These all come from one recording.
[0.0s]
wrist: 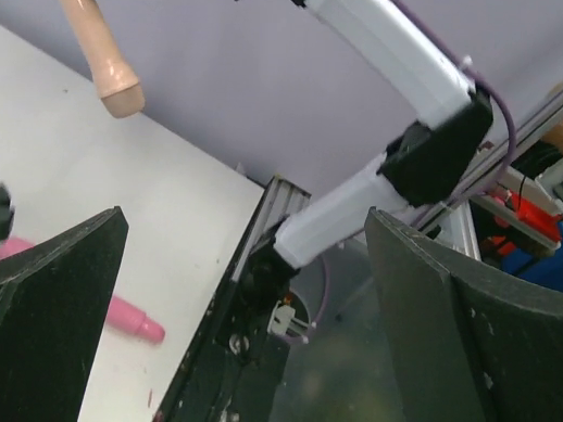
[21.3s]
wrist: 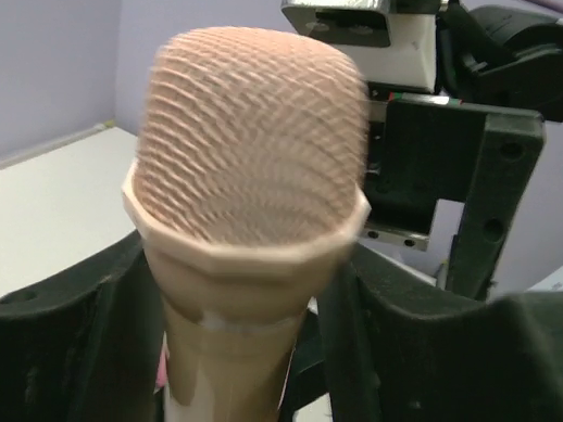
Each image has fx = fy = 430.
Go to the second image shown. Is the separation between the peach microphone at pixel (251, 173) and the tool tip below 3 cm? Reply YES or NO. NO
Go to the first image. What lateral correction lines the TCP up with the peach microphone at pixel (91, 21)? left by 16.5 cm
